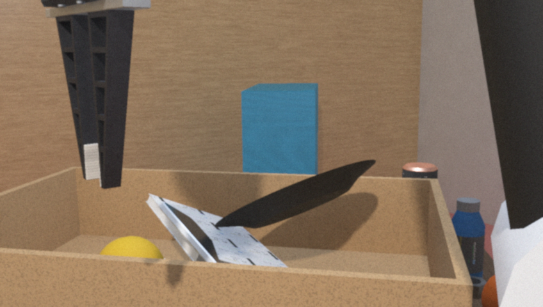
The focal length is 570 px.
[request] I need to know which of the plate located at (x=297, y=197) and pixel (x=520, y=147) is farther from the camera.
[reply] the plate located at (x=297, y=197)
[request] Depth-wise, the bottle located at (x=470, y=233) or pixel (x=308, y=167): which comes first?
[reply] the bottle located at (x=470, y=233)
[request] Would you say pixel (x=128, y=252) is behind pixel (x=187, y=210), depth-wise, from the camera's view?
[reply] no
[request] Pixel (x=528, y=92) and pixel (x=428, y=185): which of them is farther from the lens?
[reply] pixel (x=428, y=185)
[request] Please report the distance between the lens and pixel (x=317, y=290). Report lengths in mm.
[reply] approx. 492 mm
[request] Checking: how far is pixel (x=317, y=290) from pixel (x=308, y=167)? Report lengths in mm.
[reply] approx. 1965 mm
